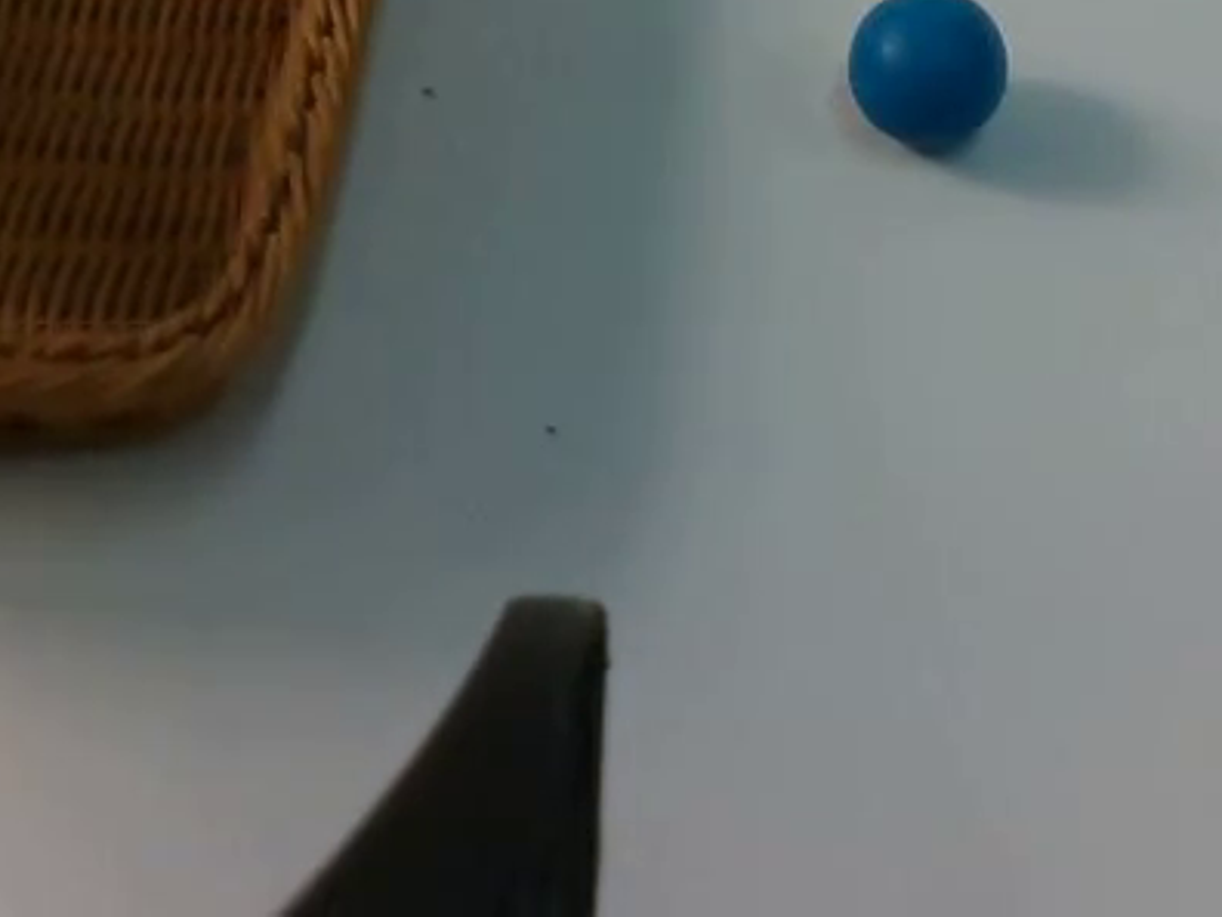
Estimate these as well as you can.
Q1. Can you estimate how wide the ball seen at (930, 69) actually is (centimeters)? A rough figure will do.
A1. 4 cm

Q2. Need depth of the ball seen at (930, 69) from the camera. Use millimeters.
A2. 487 mm

